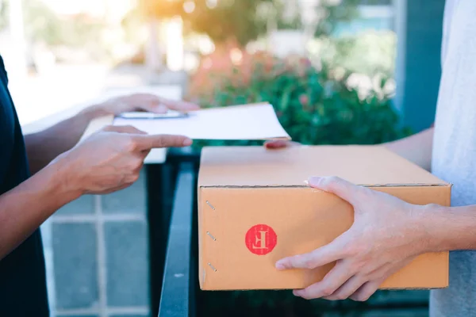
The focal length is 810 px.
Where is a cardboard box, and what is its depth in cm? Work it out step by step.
Position in the image: (296, 212)
Endpoints: (198, 219), (448, 200)
Size in the image = √((448 − 198)² + (219 − 200)²) = 251 px
Real size ≈ 32.1 cm
Depth = focal length × real size / size in the image = 810 × 32.1 / 251 = 103.6 cm
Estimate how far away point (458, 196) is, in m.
1.168
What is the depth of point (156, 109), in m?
1.317
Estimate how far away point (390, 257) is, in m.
1.022
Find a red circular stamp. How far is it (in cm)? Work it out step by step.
Position in the image: (261, 239)
Endpoints: (244, 242), (277, 237)
Size in the image = √((277 − 244)² + (242 − 237)²) = 33 px
Real size ≈ 4.2 cm
Depth = focal length × real size / size in the image = 810 × 4.2 / 33 = 103.1 cm
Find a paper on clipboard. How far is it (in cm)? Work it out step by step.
Position in the image: (216, 124)
Endpoints: (113, 124), (280, 124)
Size in the image = 280 − 113 = 167 px
Real size ≈ 24.5 cm
Depth = focal length × real size / size in the image = 810 × 24.5 / 167 = 118.8 cm
